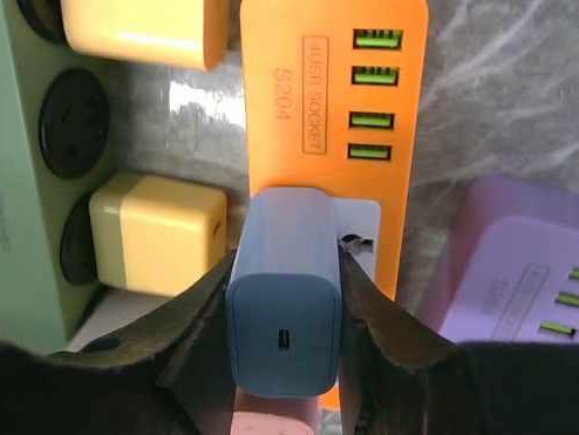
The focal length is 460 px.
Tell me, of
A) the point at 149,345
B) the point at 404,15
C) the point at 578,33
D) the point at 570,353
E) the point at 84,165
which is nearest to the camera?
the point at 570,353

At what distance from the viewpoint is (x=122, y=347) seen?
7.5cm

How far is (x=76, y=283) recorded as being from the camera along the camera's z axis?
170mm

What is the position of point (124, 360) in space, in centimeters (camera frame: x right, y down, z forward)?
(-2.3, 2.0, 6.5)

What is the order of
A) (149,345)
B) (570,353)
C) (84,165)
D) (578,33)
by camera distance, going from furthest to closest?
(84,165) > (578,33) > (149,345) > (570,353)

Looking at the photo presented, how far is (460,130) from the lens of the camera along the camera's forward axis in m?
0.153

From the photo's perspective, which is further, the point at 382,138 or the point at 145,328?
the point at 382,138

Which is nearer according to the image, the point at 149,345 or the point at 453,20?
the point at 149,345

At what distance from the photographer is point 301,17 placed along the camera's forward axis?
0.117 metres

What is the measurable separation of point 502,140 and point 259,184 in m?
0.083

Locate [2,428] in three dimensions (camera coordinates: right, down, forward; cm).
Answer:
(-2.5, 1.9, 4.2)

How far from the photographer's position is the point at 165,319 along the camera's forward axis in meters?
0.091

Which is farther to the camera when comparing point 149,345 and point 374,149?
point 374,149

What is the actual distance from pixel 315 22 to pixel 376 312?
7.4 centimetres

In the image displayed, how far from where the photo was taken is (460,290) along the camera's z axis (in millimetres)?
148

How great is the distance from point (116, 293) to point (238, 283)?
0.334ft

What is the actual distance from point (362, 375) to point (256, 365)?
0.143ft

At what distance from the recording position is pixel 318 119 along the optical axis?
129mm

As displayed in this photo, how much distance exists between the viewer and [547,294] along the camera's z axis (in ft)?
0.468

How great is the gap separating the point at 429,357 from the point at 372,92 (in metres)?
0.077

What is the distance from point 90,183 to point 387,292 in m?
0.112

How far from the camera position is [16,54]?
0.401 feet

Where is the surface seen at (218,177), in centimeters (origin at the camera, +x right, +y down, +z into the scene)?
(-2.7, -1.6, 18.0)
